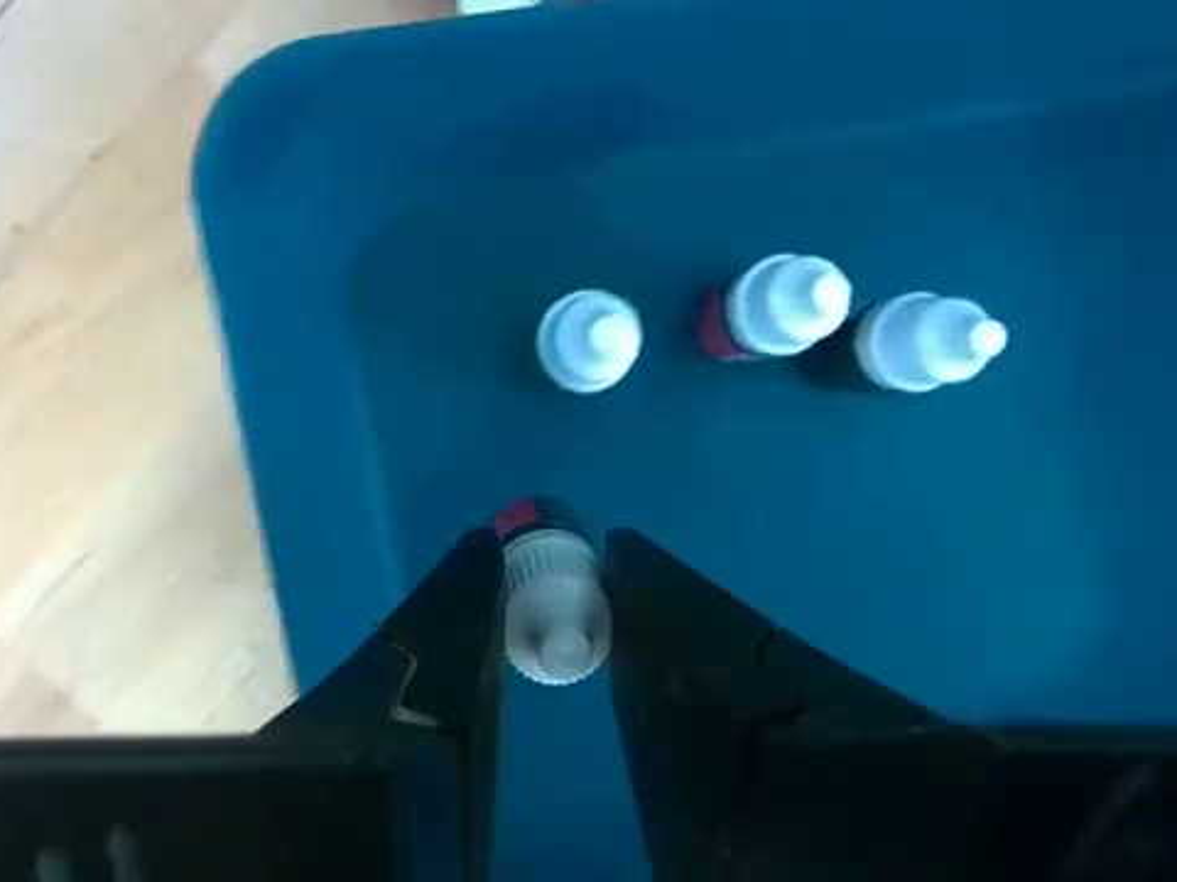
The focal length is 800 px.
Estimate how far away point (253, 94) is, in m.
0.104
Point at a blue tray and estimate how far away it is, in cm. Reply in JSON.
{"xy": [1004, 535], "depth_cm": 18.2}
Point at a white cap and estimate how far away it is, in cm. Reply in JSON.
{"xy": [589, 327], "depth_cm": 13.3}
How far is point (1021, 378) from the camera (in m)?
0.179
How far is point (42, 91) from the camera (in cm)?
16.5
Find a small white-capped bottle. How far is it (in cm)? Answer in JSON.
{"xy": [780, 307], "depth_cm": 13.3}
